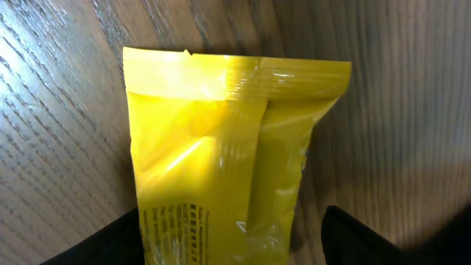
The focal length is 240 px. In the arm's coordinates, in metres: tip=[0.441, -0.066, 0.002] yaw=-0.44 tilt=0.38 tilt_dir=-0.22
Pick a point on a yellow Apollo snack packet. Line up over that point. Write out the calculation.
Yellow Apollo snack packet: pixel (226, 110)
Spot straight below the gripper: (235, 217)
Offset right in the image ~ -0.008 m
Offset up in the image ~ 0.048 m
Image right, in the arm's axes = (cos(yaw), sin(yaw)) = (cos(-0.44), sin(-0.44)) = (0.905, -0.426)
Image up, in the arm's axes = (-sin(yaw), cos(yaw)) = (0.426, 0.905)
Move = offset right * image right + offset up * image up = -0.008 * (0.905, -0.426) + 0.048 * (0.426, 0.905) = (0.013, 0.047) m
Target = tip + move = (0.441, -0.066) + (0.013, 0.047) = (0.454, -0.019) m
Length of the move = sqrt(0.013**2 + 0.047**2) = 0.049 m
Lined up already (within 0.02 m)? 0.049 >= 0.02, so no
